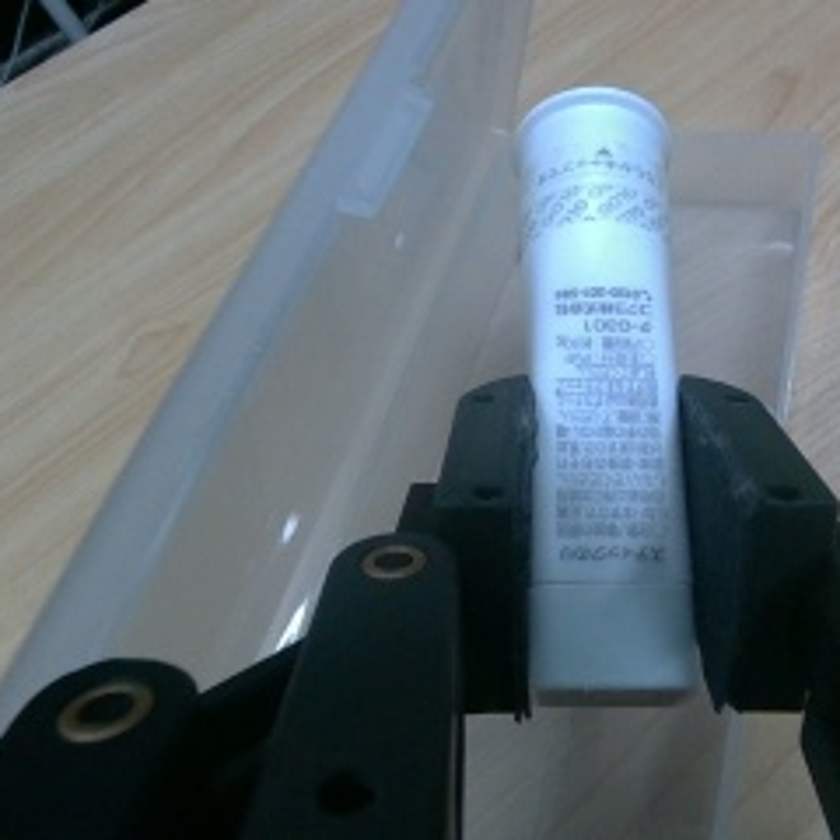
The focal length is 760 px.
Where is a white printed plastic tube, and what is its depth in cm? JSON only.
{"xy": [610, 568], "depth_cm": 9.0}
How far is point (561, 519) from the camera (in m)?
0.092
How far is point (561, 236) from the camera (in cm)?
11.0
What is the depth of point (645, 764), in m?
0.122
